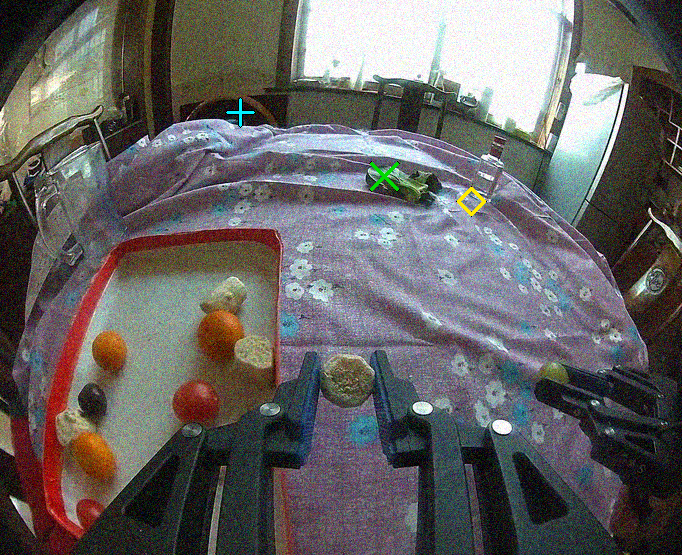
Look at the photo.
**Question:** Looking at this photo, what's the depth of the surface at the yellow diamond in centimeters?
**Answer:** I'd say 43.6 centimetres.

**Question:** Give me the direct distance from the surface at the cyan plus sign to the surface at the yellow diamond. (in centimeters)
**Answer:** My estimate is 156.8 centimetres.

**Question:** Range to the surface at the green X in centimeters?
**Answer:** 40.1 centimetres or so.

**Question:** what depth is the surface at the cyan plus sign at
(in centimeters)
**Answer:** Around 127.9 centimetres.

